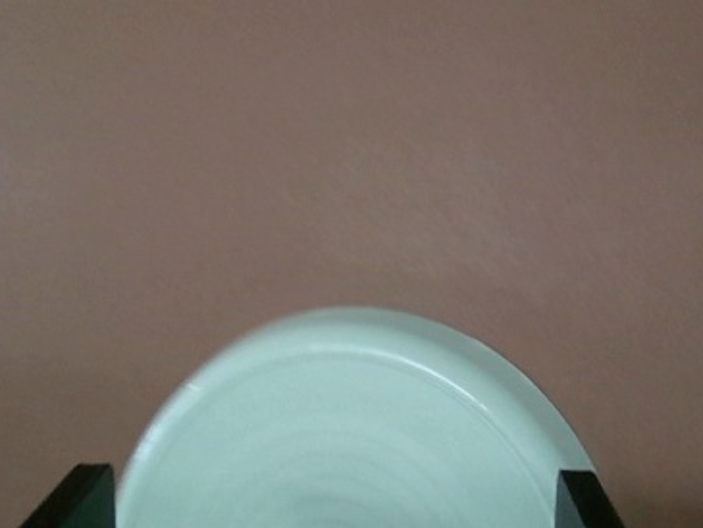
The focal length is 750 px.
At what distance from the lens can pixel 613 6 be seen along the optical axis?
0.25m

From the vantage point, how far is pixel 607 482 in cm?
23.5

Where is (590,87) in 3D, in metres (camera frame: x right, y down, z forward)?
(0.082, -0.060, 0.247)

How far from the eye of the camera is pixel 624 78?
244 millimetres

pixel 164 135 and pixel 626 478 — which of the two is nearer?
pixel 626 478

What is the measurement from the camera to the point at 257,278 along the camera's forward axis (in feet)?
0.92

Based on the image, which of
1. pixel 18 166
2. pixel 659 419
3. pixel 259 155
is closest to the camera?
pixel 659 419

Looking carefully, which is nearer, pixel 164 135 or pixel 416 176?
pixel 416 176

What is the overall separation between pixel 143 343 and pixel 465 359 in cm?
12.7

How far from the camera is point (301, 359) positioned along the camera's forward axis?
0.26 meters

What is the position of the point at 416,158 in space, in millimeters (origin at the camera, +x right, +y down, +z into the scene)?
(24, -38, 265)

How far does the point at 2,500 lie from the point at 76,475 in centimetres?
18.7

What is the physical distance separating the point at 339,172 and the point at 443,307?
6.3 centimetres

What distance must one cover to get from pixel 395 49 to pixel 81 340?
0.549ft

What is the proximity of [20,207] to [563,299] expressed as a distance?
225 mm

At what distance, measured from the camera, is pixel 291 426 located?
0.833ft

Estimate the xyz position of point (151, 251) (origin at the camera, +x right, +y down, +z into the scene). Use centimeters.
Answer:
(-7.8, -0.5, 29.6)

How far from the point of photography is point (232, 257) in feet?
0.93

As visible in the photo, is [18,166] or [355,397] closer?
[355,397]

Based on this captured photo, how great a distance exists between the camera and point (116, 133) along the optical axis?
1.010 feet

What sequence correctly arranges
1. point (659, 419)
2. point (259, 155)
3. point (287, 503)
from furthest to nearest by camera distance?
point (259, 155)
point (287, 503)
point (659, 419)

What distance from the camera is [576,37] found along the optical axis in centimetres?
25.0

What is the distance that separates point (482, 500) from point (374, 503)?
3.5 cm
